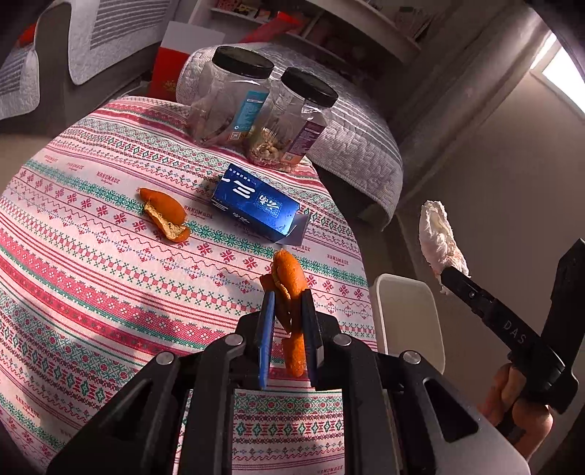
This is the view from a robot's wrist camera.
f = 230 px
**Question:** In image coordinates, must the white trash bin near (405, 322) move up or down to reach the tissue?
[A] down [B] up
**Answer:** B

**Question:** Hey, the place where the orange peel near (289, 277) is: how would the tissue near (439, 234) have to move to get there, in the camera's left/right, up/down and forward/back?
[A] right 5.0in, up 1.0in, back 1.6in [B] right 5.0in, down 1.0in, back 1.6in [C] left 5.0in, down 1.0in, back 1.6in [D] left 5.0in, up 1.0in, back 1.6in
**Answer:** C

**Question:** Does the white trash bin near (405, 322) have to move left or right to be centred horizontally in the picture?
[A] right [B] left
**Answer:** B

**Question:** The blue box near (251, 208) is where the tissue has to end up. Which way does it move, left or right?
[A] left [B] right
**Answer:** A

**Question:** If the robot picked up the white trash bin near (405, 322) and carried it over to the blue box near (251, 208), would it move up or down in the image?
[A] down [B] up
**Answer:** B

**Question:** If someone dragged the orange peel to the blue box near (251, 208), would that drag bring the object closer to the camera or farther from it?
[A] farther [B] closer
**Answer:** A

